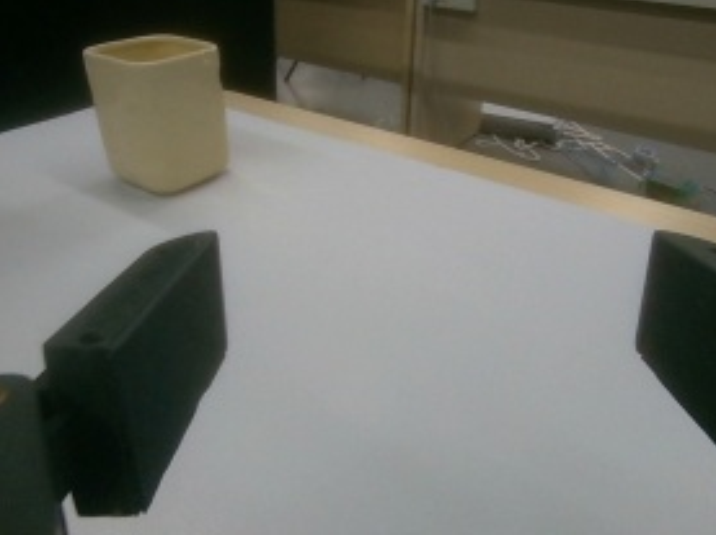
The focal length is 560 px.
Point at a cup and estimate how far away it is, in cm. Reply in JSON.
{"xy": [156, 109], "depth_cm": 41.2}
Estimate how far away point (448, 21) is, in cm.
164.2
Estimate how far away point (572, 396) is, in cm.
28.4
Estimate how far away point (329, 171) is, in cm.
50.2
